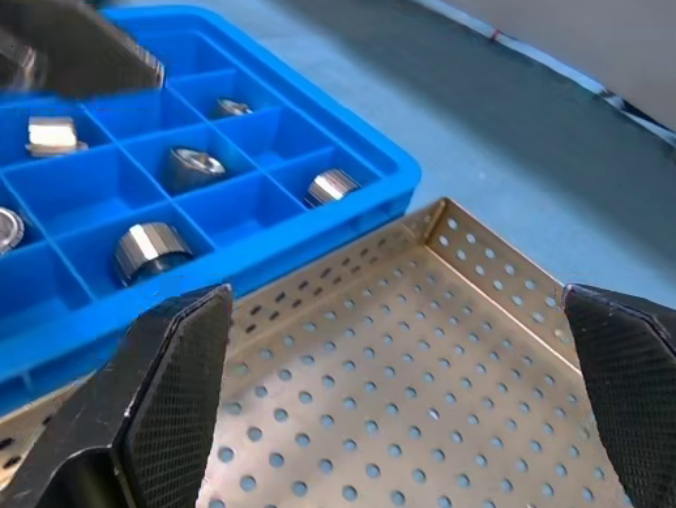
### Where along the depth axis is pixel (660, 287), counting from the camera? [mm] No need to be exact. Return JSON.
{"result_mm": 360}

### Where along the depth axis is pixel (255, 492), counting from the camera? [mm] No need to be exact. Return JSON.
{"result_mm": 196}

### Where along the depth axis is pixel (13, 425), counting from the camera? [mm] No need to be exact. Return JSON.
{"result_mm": 152}

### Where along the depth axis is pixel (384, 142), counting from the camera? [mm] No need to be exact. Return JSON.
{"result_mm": 296}

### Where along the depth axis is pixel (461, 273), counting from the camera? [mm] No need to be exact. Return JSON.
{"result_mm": 319}

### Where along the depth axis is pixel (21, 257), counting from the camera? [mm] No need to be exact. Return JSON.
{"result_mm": 197}

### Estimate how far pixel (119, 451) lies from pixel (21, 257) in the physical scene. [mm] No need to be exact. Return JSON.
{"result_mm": 170}

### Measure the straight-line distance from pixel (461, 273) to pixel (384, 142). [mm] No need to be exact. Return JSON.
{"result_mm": 94}

